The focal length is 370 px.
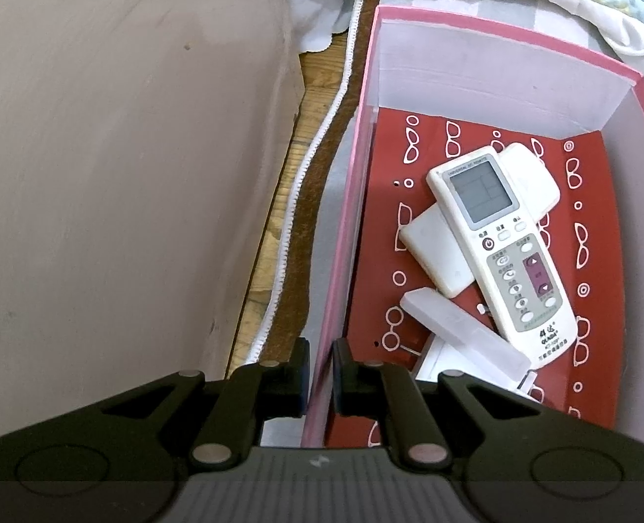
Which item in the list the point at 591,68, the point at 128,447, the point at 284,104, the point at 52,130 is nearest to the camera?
the point at 128,447

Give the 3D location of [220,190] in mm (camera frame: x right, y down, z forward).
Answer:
(-56, -40, 198)

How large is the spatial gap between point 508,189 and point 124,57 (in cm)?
21.7

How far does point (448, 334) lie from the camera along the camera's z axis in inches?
7.67

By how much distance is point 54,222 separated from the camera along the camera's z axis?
0.089 metres

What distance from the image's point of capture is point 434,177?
0.219 metres

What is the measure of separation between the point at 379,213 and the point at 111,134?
17.7 cm

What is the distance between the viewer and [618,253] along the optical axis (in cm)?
19.3

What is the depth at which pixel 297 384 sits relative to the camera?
93mm

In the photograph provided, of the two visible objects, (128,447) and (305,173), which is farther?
(305,173)

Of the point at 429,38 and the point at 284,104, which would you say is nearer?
the point at 429,38

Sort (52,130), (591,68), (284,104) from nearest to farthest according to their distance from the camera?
(52,130), (591,68), (284,104)

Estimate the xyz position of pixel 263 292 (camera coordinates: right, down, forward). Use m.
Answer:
(-0.042, 0.022, 0.262)

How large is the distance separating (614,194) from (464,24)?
15.8 centimetres

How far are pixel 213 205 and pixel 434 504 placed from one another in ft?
0.585

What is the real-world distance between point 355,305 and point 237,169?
0.362ft

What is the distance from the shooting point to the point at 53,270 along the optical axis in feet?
0.301

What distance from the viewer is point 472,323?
0.648 feet

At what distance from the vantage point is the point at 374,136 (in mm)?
261

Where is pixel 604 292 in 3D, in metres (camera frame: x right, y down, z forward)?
(0.191, 0.020, 0.196)

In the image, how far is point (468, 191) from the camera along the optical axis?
0.212 m

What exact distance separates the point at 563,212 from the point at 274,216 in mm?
219
